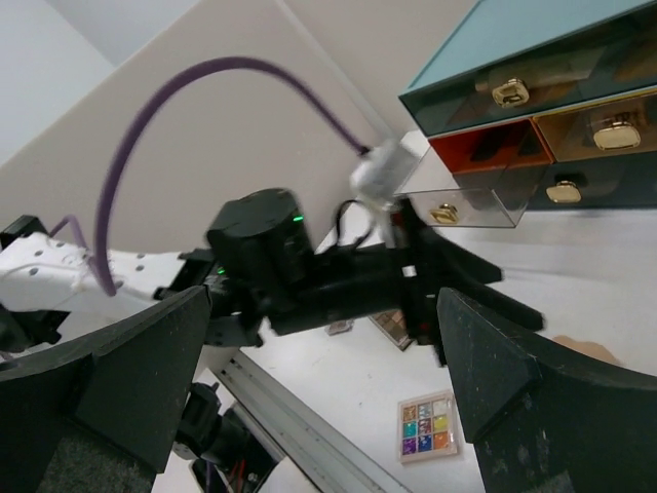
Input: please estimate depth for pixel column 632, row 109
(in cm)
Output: 37.6
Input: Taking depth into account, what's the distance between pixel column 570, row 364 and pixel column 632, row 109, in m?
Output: 0.409
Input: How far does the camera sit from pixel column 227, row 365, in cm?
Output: 88.5
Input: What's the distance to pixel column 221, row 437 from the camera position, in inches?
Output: 22.9
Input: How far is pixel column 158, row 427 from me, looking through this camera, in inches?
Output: 4.2
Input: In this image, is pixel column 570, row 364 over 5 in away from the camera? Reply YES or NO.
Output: NO
